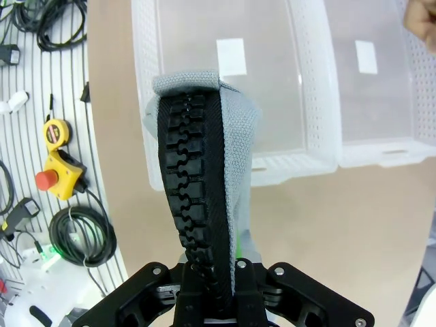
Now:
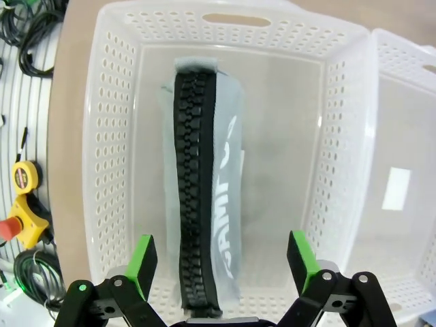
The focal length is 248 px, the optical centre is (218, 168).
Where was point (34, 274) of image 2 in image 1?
[70, 234]
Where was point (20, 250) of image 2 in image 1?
[53, 214]
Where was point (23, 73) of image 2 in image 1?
[42, 51]
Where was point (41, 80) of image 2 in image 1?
[61, 52]
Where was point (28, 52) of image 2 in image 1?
[45, 33]
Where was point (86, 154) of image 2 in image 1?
[135, 40]
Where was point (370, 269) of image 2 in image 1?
[370, 126]
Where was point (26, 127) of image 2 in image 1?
[51, 94]
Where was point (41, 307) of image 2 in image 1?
[80, 268]
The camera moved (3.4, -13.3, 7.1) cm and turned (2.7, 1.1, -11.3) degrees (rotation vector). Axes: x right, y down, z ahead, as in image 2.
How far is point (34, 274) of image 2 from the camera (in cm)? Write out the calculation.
Same point in image 1: (70, 234)
Lens distortion: too large to triangulate
Estimated depth ~ 40.9 cm
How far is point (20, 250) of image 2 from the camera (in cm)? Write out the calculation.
Same point in image 1: (53, 214)
Lens distortion: too large to triangulate
Estimated depth ~ 41.7 cm
